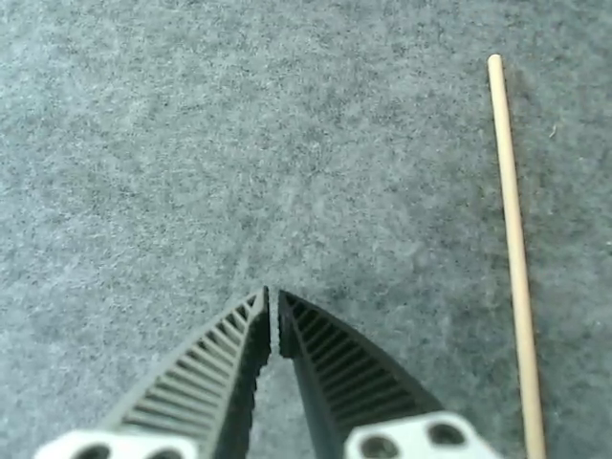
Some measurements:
(1) What is the direct line distance between the surface at x=335, y=80 and the surface at x=597, y=371 in cm? Tell me briefly.
Solution: Straight-line distance, the surface at x=335, y=80 to the surface at x=597, y=371: 15.3cm.
(2) What is the direct line distance between the loose chopstick at pixel x=513, y=239 and the surface at x=379, y=163 in cm? Reply in plain English.
Solution: Straight-line distance, the loose chopstick at pixel x=513, y=239 to the surface at x=379, y=163: 6.0cm.
(3) What is the direct line distance between the surface at x=572, y=429 and the surface at x=398, y=22 in cm? Tell me briefly.
Solution: Straight-line distance, the surface at x=572, y=429 to the surface at x=398, y=22: 18.0cm.
